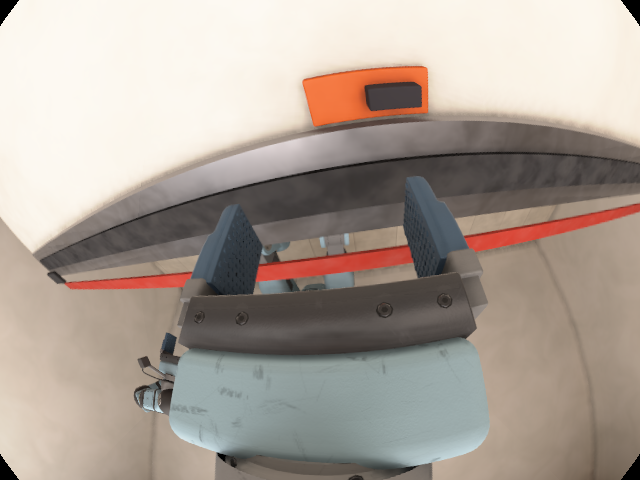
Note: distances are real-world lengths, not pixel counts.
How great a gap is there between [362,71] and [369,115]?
46 mm

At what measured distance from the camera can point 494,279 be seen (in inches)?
64.37

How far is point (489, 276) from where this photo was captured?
166.8 cm

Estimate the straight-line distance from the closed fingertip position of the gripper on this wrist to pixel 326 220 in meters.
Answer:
0.171

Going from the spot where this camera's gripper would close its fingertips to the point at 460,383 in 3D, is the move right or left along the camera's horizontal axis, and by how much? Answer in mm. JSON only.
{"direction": "right", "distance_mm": 31}

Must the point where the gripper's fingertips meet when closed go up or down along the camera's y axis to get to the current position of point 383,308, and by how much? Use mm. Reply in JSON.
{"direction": "down", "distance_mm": 33}

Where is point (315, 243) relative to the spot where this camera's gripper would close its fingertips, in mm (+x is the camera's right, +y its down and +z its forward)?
(-36, 40, 1575)

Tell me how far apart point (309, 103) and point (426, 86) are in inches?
4.56

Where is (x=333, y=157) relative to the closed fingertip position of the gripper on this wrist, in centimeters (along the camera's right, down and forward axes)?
(1.1, -7.2, 10.0)

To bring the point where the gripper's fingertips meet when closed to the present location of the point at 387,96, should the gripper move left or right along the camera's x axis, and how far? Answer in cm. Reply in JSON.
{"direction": "right", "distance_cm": 5.6}

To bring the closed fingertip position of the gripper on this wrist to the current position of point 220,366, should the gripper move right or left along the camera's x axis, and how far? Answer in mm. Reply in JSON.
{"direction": "left", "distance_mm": 32}

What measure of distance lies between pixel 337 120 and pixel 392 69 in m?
0.075

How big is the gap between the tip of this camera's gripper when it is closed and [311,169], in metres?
0.128

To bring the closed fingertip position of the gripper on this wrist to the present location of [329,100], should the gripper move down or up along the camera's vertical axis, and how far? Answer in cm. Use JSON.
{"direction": "up", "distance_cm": 11.7}

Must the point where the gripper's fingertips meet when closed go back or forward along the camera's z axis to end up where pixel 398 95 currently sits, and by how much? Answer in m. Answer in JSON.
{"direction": "forward", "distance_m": 0.037}

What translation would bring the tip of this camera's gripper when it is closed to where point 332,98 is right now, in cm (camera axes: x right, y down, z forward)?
(0.9, -11.8, 5.9)

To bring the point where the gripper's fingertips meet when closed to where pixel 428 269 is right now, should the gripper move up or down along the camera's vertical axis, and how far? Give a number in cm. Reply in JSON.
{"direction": "down", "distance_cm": 2.7}

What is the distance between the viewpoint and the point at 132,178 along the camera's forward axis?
0.255 metres

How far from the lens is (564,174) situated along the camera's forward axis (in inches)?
8.05

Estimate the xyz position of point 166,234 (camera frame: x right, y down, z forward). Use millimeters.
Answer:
(-240, -9, 308)
